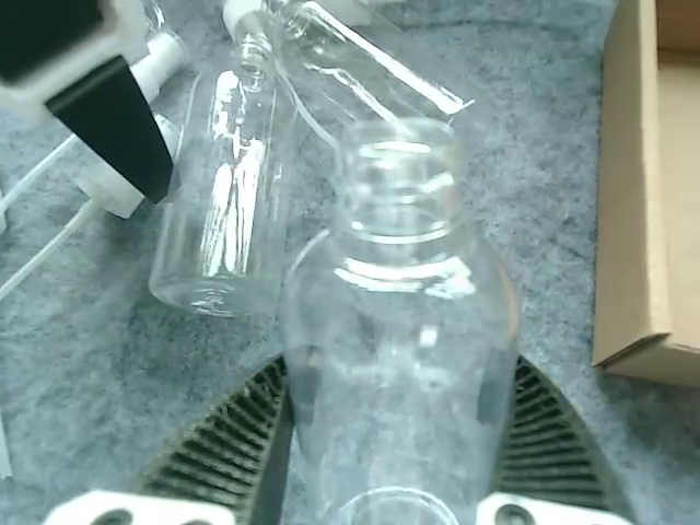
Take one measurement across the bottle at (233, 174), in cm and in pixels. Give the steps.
Actual size ≈ 4.2 cm
Endpoints: (177, 163), (288, 185)
Size in the image = √((288 - 177)² + (185 - 163)²) = 113 px
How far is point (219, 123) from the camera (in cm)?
18.0
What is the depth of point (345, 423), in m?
0.108
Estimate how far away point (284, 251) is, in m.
0.192
